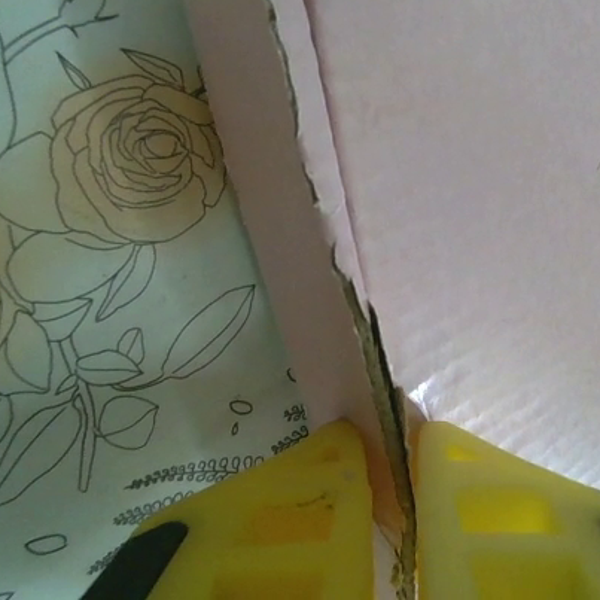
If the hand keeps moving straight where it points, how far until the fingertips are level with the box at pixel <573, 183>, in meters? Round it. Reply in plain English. Counting only the direction the gripper points, the box at pixel <573, 183> is ahead of the jaw tips by 0.03 m.
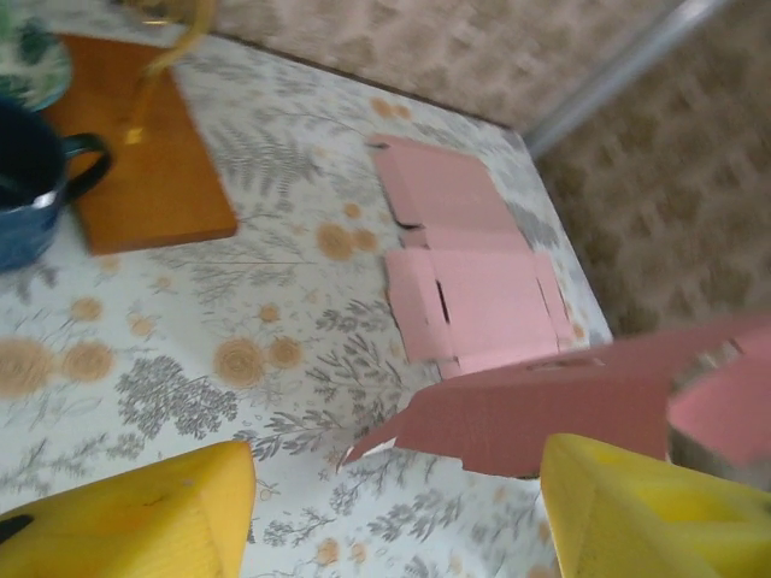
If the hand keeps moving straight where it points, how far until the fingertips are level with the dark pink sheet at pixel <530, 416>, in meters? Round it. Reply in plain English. Counting only the direction the gripper points, the dark pink sheet at pixel <530, 416> is ahead of the jaw tips by 0.12 m.
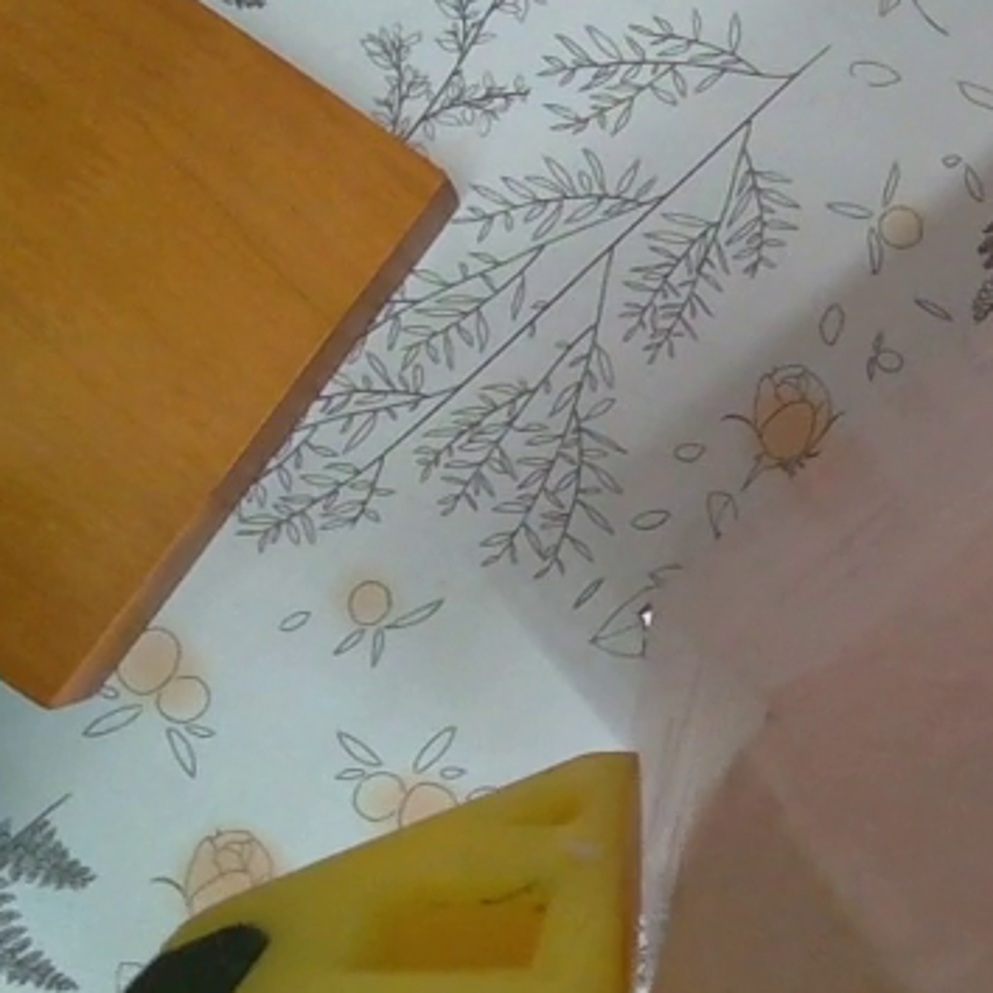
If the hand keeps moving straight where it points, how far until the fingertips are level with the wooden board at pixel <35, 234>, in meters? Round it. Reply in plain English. Counting only the direction the gripper points, the wooden board at pixel <35, 234> is ahead of the jaw tips by 0.12 m.
